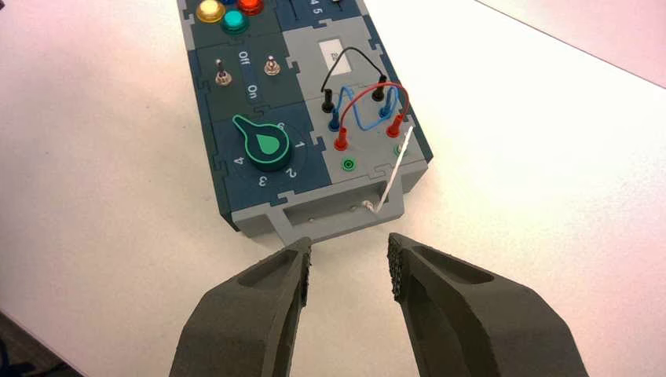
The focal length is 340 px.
Distance, the spot at pixel (x=370, y=53) to the green knob at pixel (x=268, y=143) in meters? -> around 0.165 metres
please estimate depth for the green knob at pixel (x=268, y=143)
(Unit: meters) -> around 0.317 metres
i need the depth for the spot at pixel (x=27, y=122)
(Unit: meters) -> around 0.432 metres
Estimate depth: the spot at pixel (x=370, y=53). (Unit: meters) -> around 0.380 metres
the spot at pixel (x=348, y=117) further than 0.2 metres from cam
(yes/no) -> yes
What is the distance between the camera and the spot at pixel (x=326, y=316) in meters? -> around 0.364 metres
Find the depth of the spot at pixel (x=538, y=142). (Unit: meters) -> around 0.448 metres
